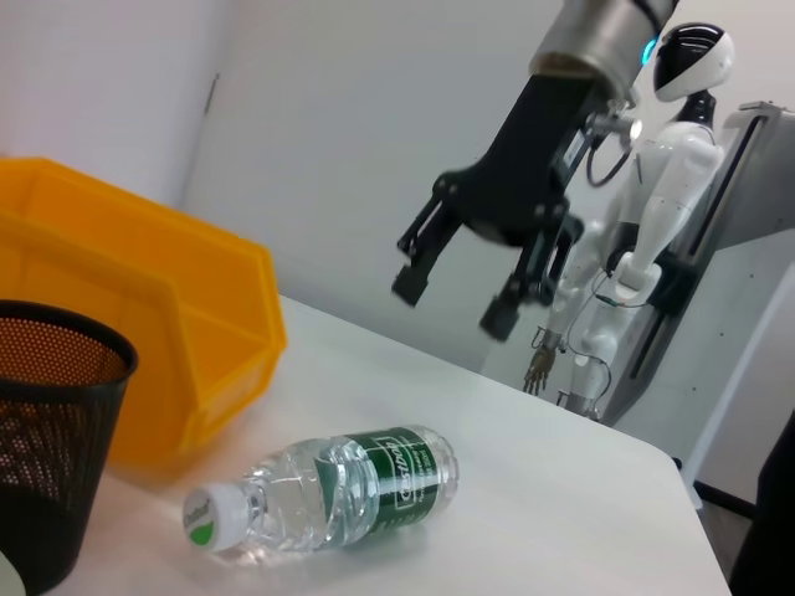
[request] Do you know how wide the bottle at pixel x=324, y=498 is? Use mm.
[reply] 60 mm.
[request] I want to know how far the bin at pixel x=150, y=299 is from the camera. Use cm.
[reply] 39.8 cm.
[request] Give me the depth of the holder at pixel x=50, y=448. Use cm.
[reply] 30.4 cm.
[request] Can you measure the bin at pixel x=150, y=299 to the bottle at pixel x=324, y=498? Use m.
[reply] 0.138 m.
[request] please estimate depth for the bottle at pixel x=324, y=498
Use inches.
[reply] 15.5 in.
